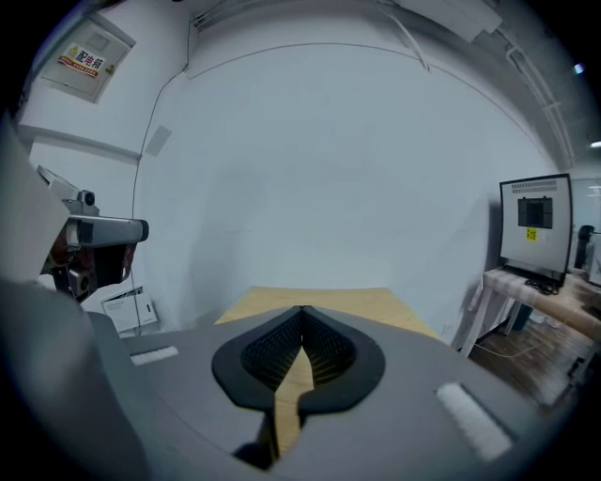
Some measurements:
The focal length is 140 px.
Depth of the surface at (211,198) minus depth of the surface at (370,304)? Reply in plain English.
The gap is 0.154 m.
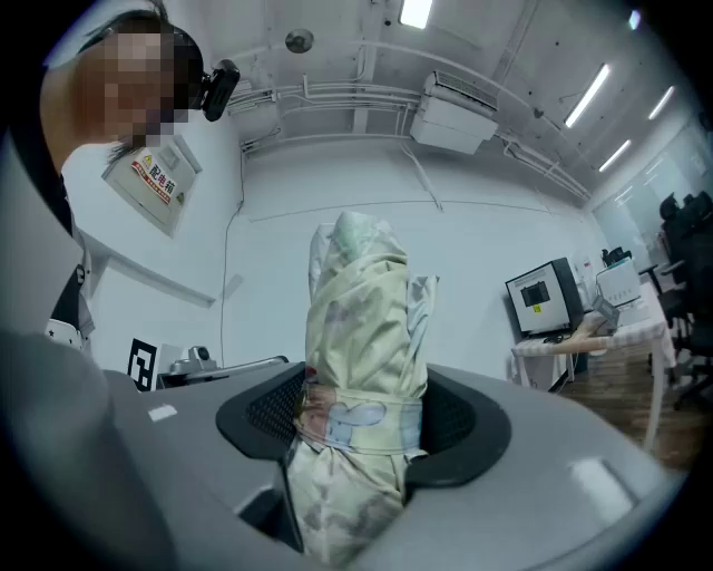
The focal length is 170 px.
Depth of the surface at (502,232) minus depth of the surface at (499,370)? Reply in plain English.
The gap is 0.445 m.
